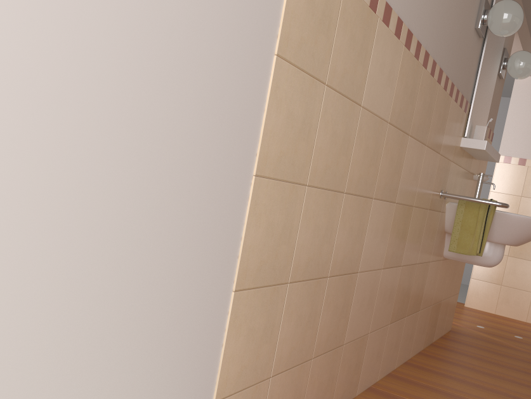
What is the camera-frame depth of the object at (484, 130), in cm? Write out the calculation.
Edges: (491, 117), (484, 140)
Physical size across the line of sight ≈ 13.0 cm
Apparent size = √((491 - 484)² + (140 - 117)²) = 24 px
Focal length ≈ 560 px
Depth = focal length × physical size / apparent size = 560 × 13.0 / 24 = 303.3 cm
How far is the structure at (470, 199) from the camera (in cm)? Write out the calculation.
Edges: (439, 193), (509, 205)
Physical size across the line of sight ≈ 35.6 cm
Apparent size = √((509 - 439)² + (205 - 193)²) = 71 px
Depth = focal length × physical size / apparent size = 560 × 35.6 / 71 = 280.8 cm
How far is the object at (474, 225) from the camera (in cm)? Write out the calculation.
Edges: (476, 202), (465, 255)
Physical size across the line of sight ≈ 27.8 cm
Apparent size = √((476 - 465)² + (255 - 202)²) = 54 px
Depth = focal length × physical size / apparent size = 560 × 27.8 / 54 = 288.3 cm
